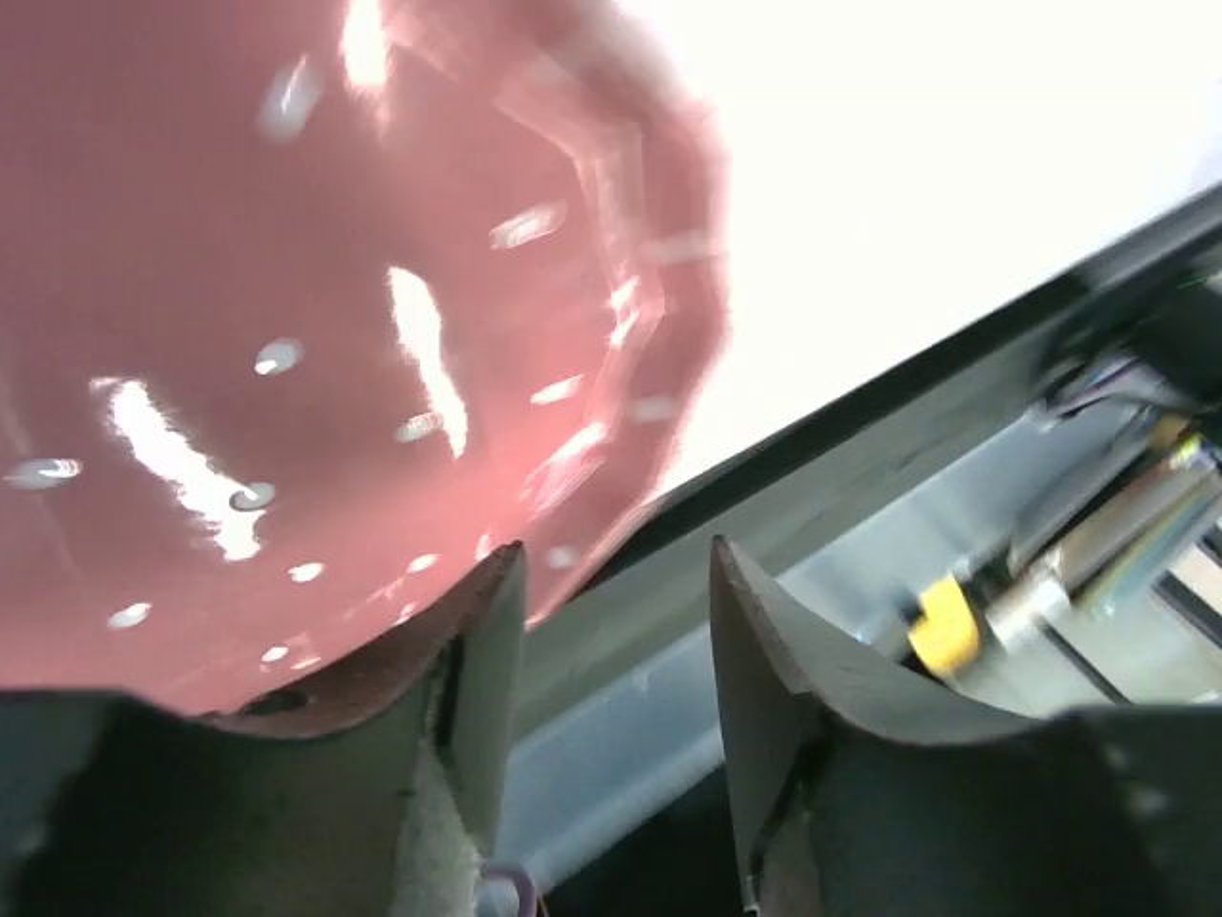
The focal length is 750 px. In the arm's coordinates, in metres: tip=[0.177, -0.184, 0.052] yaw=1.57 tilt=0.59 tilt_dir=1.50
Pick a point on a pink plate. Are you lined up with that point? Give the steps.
Pink plate: pixel (363, 300)
Spot straight below the gripper: (500, 408)
Offset right in the image ≈ -0.022 m
Offset up in the image ≈ 0.044 m
Image right, in the arm's axes = (cos(yaw), sin(yaw)) = (cos(1.57), sin(1.57)) = (0.001, 1.000)
Image up, in the arm's axes = (-sin(yaw), cos(yaw)) = (-1.000, 0.001)
Move = offset right × image right + offset up × image up = -0.022 × (0.001, 1.000) + 0.044 × (-1.000, 0.001) = (-0.044, -0.022) m
New position = tip + move = (0.177, -0.184) + (-0.044, -0.022) = (0.133, -0.206) m
Distance to move = √((-0.044)² + (-0.022)²) = 0.049 m
Lined up (within 0.02 m)? 0.049 ≥ 0.02, so no
